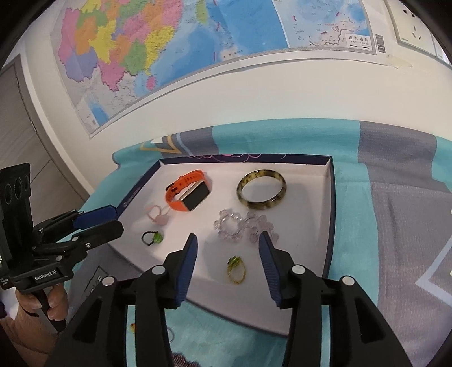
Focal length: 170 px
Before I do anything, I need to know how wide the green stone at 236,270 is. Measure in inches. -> 0.7
